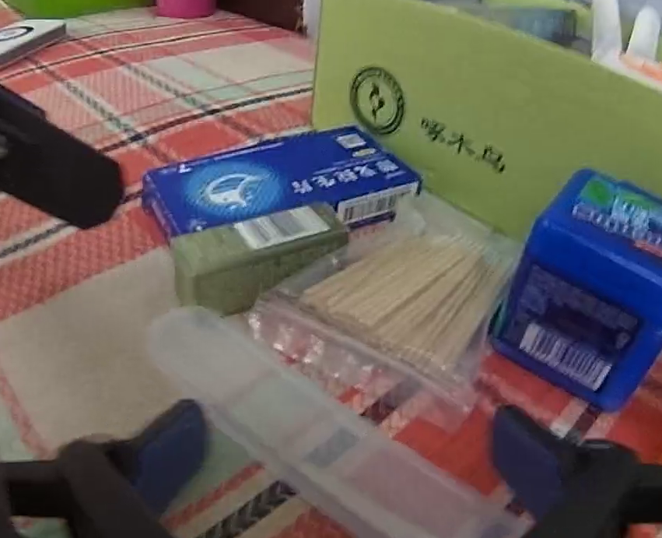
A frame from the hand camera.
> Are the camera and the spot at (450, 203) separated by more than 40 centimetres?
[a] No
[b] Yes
a
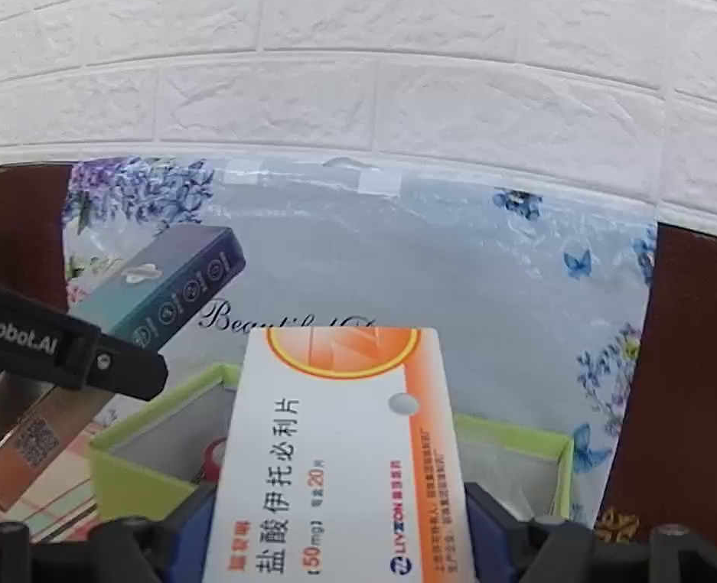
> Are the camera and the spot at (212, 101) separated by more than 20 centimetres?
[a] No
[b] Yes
b
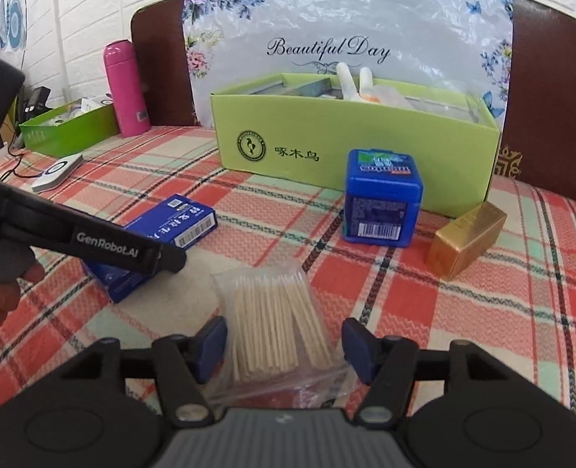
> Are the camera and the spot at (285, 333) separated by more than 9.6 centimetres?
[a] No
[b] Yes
b
